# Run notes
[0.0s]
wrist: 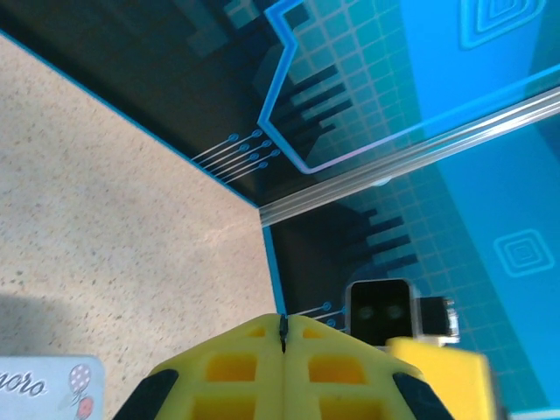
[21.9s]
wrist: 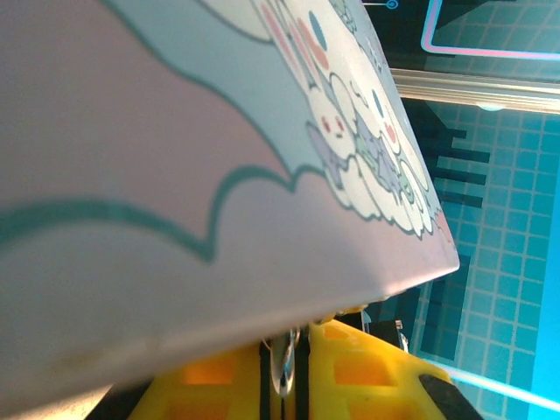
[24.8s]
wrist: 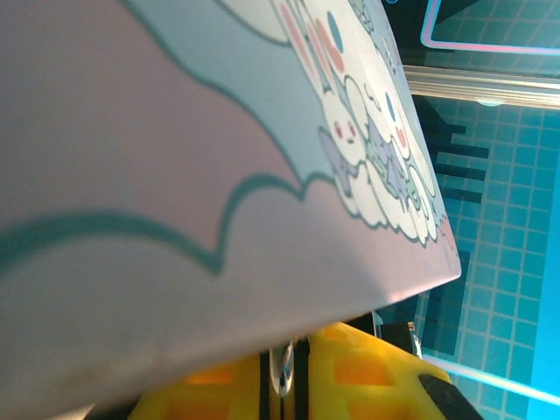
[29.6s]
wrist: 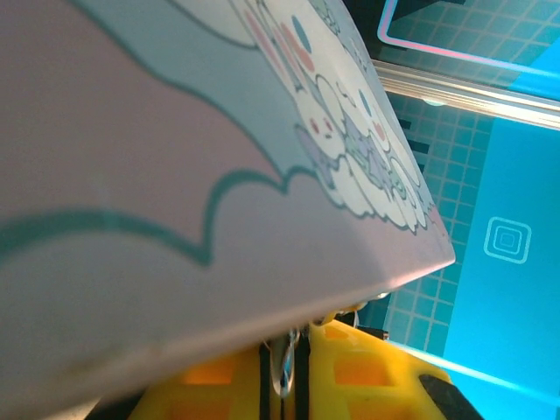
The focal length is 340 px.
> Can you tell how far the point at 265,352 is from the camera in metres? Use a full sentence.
The point at 265,352 sits 0.070 metres from the camera.
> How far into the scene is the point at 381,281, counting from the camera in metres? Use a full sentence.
Along the camera's viewing axis, the point at 381,281 is 0.090 metres out.
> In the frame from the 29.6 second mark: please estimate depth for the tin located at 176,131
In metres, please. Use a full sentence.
The scene depth at the tin located at 176,131 is 0.053 metres.
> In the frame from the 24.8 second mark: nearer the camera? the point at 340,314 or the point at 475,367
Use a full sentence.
Comparing how far the point at 340,314 and the point at 475,367 are from the camera, the nearer is the point at 340,314.
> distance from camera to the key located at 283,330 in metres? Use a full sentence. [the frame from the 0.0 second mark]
The distance between the camera and the key located at 283,330 comes out to 0.080 metres.
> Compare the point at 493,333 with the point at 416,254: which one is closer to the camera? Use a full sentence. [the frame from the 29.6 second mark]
Comparing the point at 493,333 and the point at 416,254, the smaller distance from the camera belongs to the point at 416,254.
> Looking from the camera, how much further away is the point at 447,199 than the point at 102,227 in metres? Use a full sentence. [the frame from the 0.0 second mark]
The range offset of the point at 447,199 beyond the point at 102,227 is 0.315 metres.
